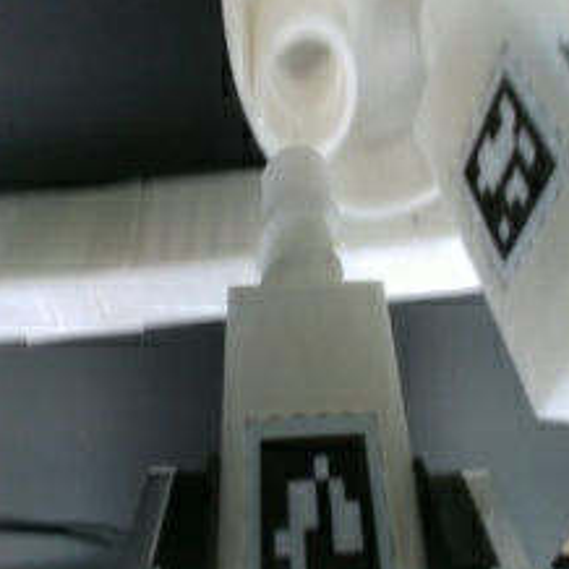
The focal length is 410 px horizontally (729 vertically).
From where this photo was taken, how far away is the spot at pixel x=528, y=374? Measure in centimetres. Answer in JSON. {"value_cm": 10.1}
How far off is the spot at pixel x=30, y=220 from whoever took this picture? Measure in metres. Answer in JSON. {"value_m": 0.178}
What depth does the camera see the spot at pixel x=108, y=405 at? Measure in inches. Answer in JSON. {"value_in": 10.1}
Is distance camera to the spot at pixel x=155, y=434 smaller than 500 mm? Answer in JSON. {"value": true}
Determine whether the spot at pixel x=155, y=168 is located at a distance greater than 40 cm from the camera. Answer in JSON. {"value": false}
